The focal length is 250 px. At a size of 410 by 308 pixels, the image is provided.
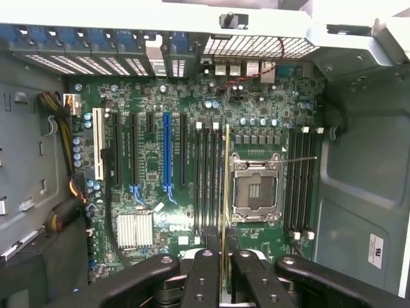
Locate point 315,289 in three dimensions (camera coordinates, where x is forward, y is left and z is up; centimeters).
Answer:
(9.0, -4.0, -4.8)

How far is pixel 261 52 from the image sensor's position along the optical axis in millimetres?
271

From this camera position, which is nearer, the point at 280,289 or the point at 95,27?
the point at 280,289

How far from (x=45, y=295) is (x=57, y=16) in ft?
0.722

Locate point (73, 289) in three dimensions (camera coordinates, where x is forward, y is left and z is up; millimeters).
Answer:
(268, 141, -143)

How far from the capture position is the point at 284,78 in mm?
329

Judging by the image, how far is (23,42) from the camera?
0.628 feet

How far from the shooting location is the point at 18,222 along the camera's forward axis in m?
0.218

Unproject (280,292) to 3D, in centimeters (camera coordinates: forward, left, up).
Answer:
(7.7, -2.4, -4.2)

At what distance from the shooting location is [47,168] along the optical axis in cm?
26.9

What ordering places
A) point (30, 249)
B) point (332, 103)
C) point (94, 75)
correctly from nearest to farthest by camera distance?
point (30, 249) < point (94, 75) < point (332, 103)

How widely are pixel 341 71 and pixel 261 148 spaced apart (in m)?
0.129

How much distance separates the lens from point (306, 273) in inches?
3.65

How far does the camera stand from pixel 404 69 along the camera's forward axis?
8.22 inches

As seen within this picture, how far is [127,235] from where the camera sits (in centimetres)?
32.5

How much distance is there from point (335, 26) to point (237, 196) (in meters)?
0.222

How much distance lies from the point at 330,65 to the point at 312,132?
0.300ft

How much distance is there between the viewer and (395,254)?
229mm

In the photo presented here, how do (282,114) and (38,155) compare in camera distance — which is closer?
(38,155)

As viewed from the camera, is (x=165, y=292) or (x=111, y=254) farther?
(x=111, y=254)

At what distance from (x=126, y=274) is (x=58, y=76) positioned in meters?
0.278

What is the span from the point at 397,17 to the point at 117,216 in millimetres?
346

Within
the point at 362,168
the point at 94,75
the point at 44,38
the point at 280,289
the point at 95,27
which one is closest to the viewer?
the point at 280,289
